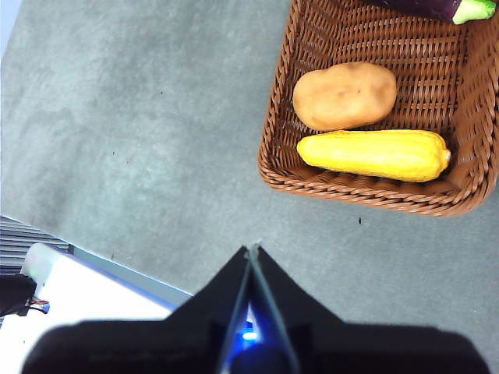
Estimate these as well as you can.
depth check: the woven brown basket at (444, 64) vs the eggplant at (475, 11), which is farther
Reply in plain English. The woven brown basket is further away.
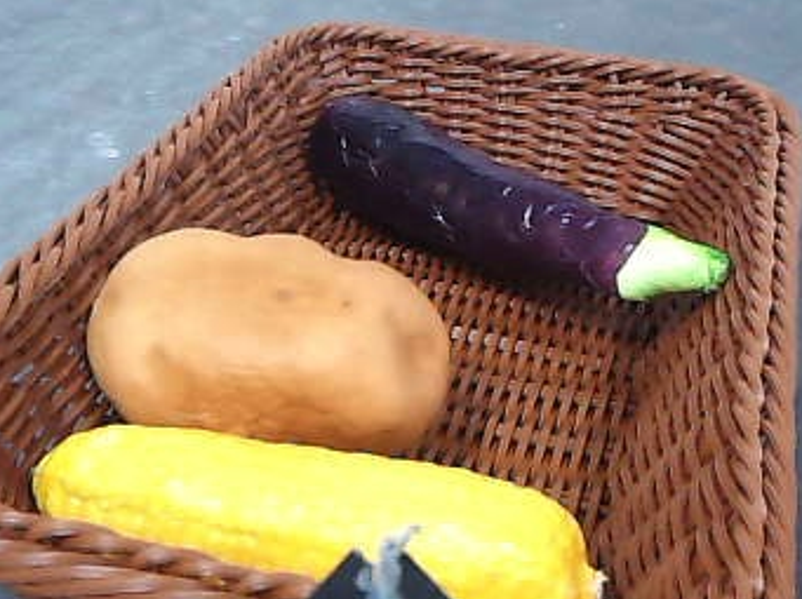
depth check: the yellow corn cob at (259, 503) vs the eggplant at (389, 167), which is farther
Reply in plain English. The eggplant is further away.
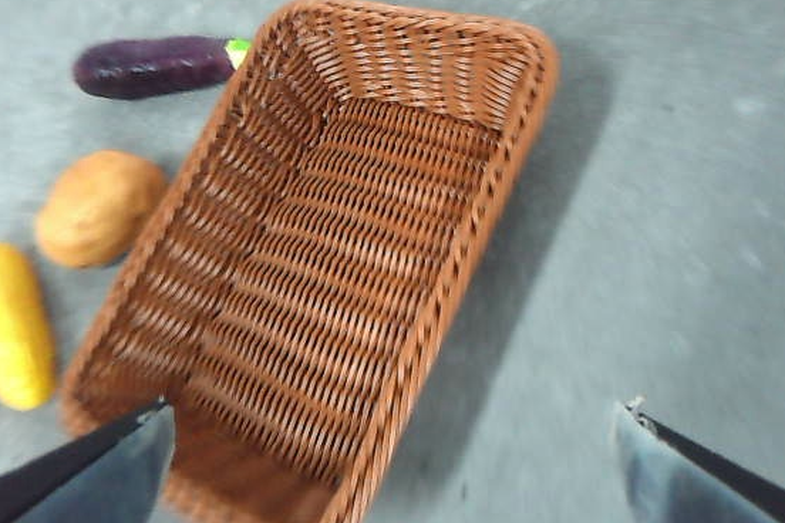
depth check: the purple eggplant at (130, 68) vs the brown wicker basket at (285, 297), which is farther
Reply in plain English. The purple eggplant is further away.
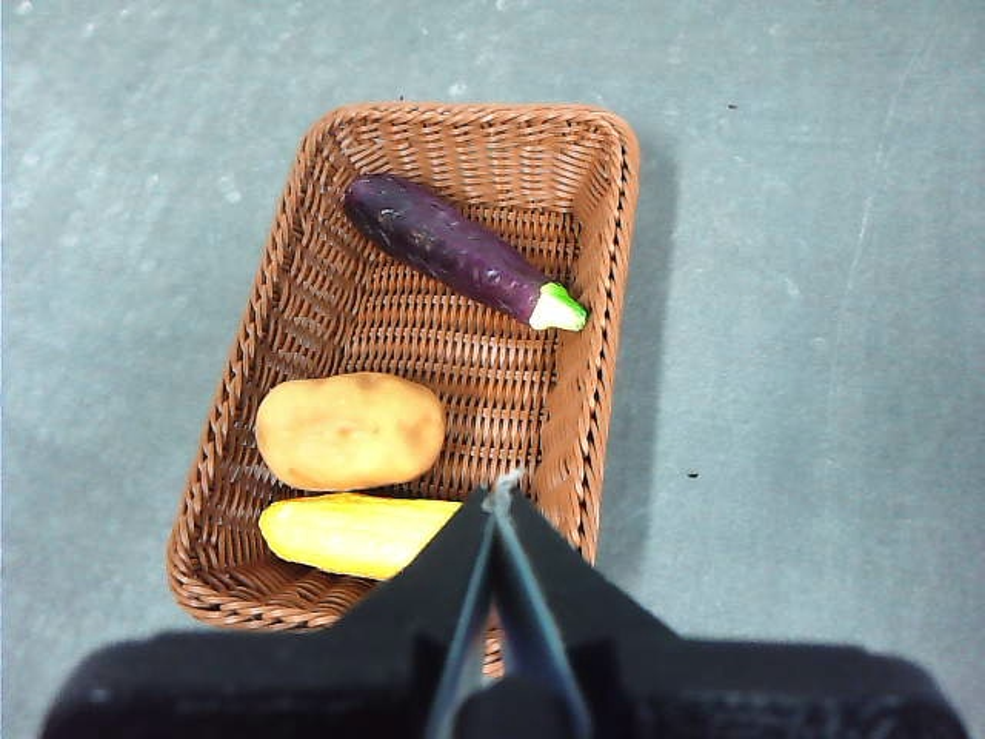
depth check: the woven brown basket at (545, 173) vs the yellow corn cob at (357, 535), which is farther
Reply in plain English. The woven brown basket is further away.
